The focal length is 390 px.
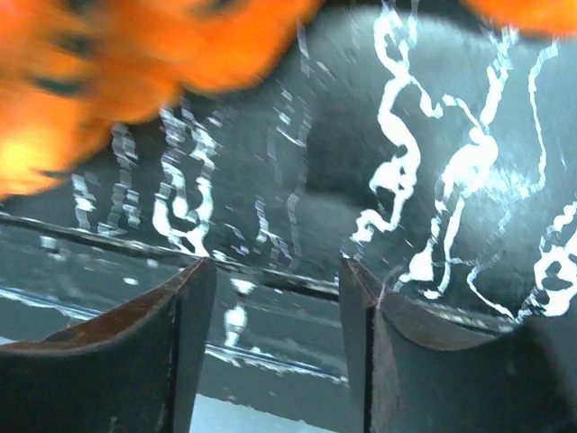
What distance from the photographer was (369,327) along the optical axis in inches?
4.74

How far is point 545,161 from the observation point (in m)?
0.203

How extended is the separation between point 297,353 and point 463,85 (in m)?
0.209

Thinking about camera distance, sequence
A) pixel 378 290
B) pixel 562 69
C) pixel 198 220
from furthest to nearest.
pixel 198 220 > pixel 562 69 > pixel 378 290

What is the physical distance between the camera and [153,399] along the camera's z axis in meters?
0.105

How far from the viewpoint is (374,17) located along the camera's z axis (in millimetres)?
201

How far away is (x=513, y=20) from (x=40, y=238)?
34.7 centimetres

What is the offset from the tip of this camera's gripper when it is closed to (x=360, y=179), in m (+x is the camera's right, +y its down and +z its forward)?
(0.048, -0.041, 0.083)

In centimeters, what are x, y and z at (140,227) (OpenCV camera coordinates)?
(-10.7, 0.8, 28.5)

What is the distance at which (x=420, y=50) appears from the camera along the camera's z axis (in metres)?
0.200

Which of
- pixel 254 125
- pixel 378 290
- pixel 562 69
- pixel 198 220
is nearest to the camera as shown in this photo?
pixel 378 290

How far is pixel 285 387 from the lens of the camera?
0.303 metres

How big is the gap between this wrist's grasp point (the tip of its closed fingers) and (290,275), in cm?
12.0

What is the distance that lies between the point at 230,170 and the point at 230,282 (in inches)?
3.29

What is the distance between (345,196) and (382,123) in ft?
0.157

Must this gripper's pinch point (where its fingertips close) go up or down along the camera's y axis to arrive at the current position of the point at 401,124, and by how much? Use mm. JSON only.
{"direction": "up", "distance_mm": 70}

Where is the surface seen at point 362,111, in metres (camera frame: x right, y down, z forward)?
(0.042, -0.059, 0.218)

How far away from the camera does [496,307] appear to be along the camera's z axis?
23.8 centimetres

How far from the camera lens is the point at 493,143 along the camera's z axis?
8.15 inches

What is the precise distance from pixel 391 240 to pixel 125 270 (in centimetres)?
20.1

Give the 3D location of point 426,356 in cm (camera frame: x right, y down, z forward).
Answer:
(2.7, 2.8, 7.6)

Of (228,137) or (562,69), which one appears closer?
(562,69)

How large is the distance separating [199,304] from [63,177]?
0.201m

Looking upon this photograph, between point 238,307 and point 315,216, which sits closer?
point 315,216

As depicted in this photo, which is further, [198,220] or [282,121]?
[198,220]

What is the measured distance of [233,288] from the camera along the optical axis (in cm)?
28.2

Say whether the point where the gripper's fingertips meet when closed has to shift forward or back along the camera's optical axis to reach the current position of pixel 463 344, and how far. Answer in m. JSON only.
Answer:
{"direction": "back", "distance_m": 0.084}
